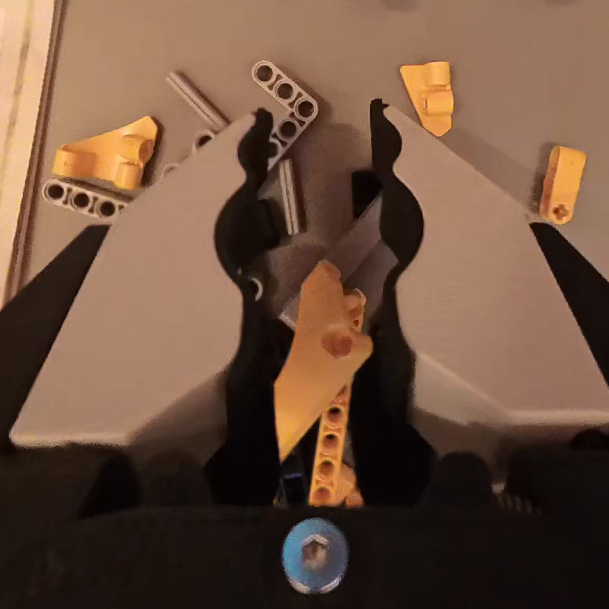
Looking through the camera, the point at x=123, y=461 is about 2.7in away.
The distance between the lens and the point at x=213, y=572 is 2.2in.
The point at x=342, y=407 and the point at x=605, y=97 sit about 4.9in from each other.
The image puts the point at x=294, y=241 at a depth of 7.0in.
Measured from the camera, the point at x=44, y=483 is 2.6in away.
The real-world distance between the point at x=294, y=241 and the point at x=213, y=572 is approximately 5.0in.
